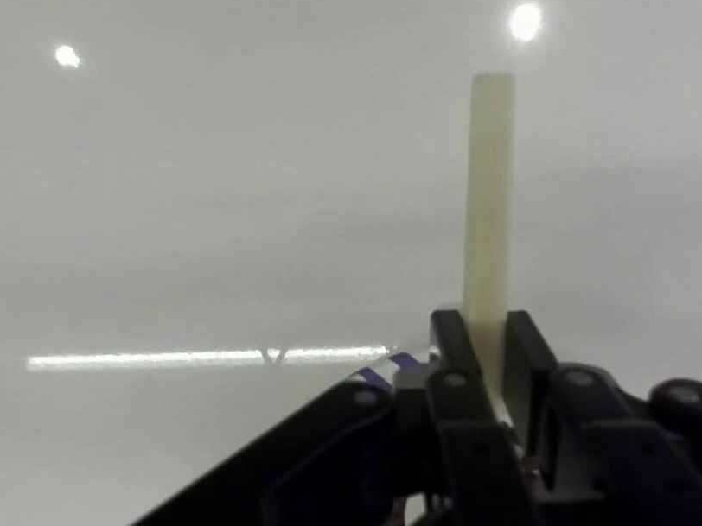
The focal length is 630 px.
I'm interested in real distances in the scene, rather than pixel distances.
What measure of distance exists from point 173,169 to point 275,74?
59 millimetres

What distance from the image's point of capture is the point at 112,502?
0.886ft

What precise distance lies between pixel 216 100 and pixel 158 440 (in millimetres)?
145

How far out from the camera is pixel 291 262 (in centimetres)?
26.1

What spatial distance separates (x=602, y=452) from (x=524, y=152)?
169 mm

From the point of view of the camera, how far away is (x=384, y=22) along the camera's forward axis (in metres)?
0.259

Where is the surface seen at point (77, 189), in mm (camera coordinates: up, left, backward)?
(32, 119, -280)

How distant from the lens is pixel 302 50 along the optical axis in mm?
265

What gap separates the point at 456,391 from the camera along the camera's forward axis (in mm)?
124

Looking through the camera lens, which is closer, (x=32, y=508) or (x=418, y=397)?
(x=418, y=397)

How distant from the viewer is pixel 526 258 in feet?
0.803

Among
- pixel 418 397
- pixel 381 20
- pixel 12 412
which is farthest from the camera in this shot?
pixel 12 412

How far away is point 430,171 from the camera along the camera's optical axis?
253 mm

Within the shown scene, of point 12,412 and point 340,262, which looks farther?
point 12,412

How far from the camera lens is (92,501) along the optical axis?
27.2cm

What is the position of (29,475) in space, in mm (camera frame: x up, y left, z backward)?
(-92, 139, -277)

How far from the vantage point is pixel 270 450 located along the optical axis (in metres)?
0.105

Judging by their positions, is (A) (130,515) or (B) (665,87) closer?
(B) (665,87)

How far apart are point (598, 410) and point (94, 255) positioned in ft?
0.747

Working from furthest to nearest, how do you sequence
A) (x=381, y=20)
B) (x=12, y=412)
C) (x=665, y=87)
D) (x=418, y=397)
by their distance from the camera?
(x=12, y=412) → (x=381, y=20) → (x=665, y=87) → (x=418, y=397)

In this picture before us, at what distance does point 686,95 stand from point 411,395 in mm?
180

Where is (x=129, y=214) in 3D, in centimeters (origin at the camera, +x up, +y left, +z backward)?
(2.1, 9.5, -27.6)

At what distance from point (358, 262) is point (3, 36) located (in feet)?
0.628
